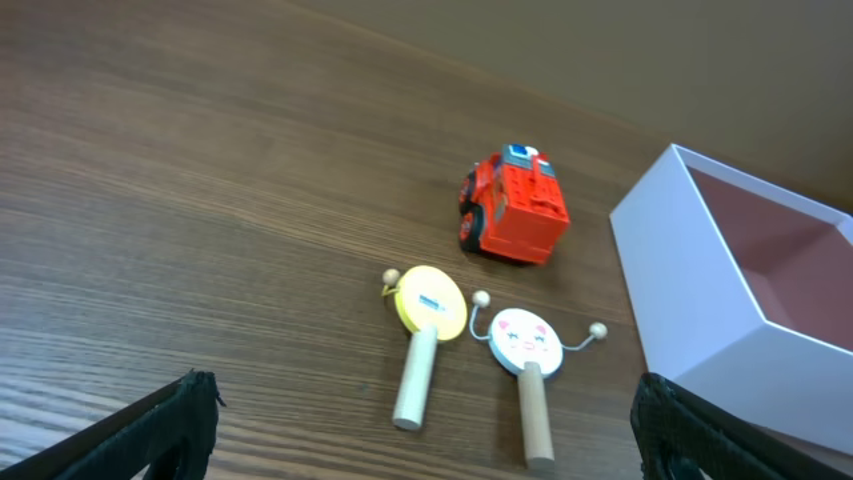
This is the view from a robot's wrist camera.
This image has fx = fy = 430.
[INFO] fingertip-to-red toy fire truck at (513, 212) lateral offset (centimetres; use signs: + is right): 5.7
